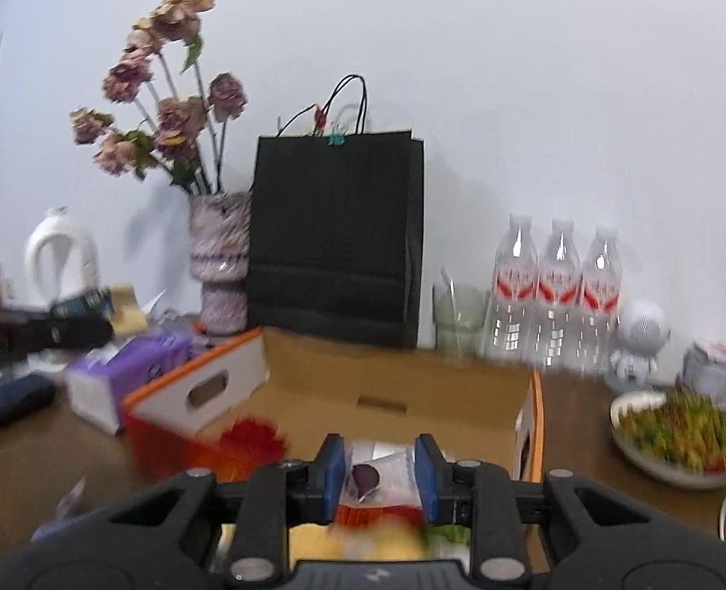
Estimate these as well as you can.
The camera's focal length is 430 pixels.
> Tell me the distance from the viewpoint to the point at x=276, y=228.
It's 24.8 inches away.
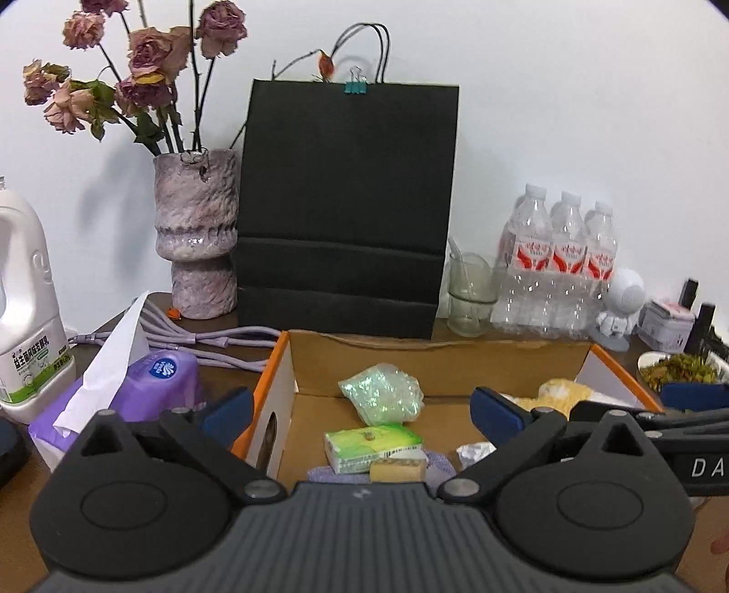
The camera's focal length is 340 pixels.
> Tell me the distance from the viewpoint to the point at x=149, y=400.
It's 7.8 inches away.
